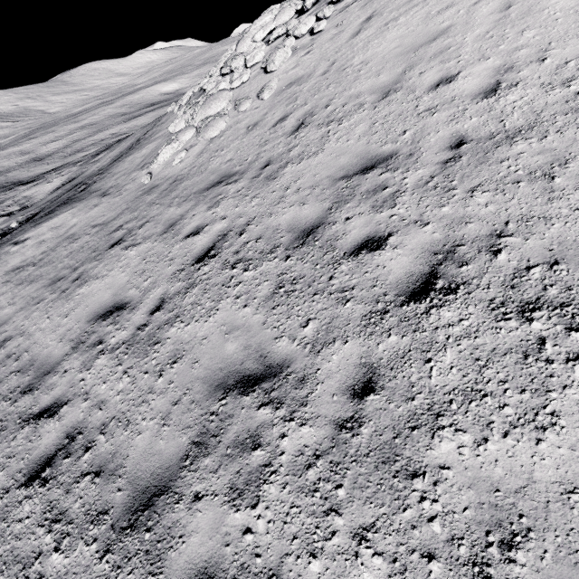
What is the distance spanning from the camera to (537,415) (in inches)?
92.1

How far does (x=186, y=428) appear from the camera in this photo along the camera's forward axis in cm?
363

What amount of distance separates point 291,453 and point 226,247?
3891mm

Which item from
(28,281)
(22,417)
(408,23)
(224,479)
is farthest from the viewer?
(28,281)

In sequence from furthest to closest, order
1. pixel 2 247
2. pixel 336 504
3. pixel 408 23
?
pixel 2 247 > pixel 408 23 > pixel 336 504

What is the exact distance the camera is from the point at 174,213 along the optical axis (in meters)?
7.76

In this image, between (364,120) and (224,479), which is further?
(364,120)

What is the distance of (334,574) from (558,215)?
13.8 feet

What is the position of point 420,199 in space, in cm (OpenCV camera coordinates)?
(193, -133, 427)

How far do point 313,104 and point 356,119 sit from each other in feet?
6.46

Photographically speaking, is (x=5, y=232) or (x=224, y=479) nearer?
(x=224, y=479)

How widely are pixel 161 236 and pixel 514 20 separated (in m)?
8.71

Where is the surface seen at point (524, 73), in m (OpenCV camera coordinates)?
(3.94, -3.62, 4.86)

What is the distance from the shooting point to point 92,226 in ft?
33.8

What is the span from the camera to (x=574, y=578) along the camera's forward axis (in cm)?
182

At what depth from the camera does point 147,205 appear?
9203 millimetres

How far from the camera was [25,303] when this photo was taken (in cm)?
840

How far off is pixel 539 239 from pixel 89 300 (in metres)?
8.31

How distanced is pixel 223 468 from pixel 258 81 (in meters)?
12.3

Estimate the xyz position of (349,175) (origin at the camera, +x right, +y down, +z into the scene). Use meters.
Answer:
(1.11, -2.10, 5.34)

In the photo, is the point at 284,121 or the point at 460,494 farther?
the point at 284,121

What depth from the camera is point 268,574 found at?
244 cm

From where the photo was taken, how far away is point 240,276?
4965 millimetres
